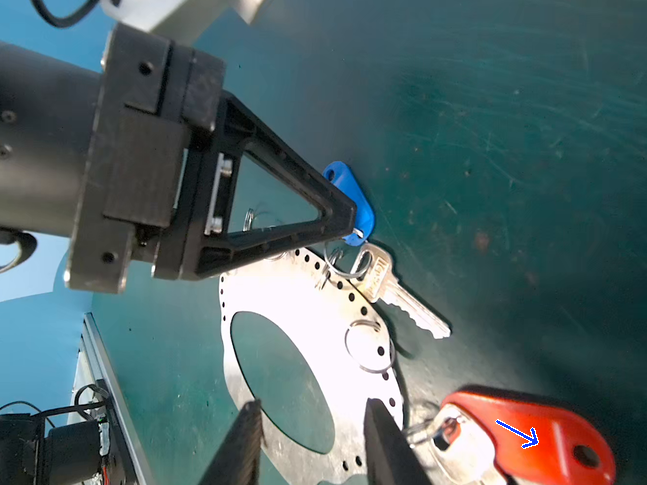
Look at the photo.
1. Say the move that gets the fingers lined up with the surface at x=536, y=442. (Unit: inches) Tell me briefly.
2.8 inches to the right and 0.6 inches down to line up with the surface at x=536, y=442.
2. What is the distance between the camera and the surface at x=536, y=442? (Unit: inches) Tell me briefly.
Looks like 4.0 inches.
